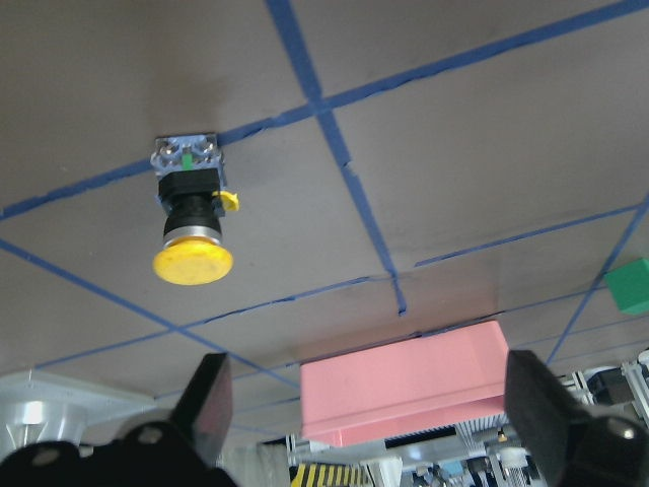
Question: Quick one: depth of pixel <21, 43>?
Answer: I'd estimate 19.9 centimeters.

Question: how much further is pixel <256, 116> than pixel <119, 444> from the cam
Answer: Around 16.3 centimeters deeper.

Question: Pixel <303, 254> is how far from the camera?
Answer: Depth: 40.9 centimeters.

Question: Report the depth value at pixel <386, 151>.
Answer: Looks like 30.4 centimeters.

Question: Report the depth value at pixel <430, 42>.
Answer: I'd estimate 23.3 centimeters.

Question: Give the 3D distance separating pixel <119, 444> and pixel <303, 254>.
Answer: Straight line: 31.6 centimeters.

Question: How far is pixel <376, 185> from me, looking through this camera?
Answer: Somewhere near 33.5 centimeters.

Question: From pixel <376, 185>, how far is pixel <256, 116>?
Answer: That's roughly 11.0 centimeters.

